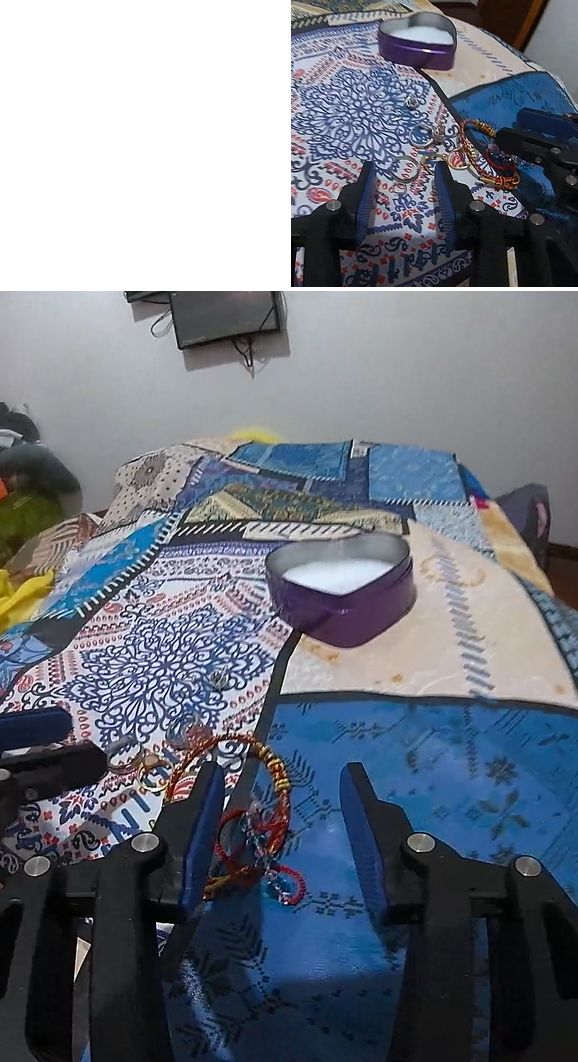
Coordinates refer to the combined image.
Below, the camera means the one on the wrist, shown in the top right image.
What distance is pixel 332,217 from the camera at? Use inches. 2.8 inches
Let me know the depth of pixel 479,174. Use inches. 6.1 inches
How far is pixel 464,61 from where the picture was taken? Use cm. 23.7 centimeters
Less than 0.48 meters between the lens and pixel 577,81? No
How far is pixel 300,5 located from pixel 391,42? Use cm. 20.5 centimeters
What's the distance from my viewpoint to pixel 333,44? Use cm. 21.9 centimeters
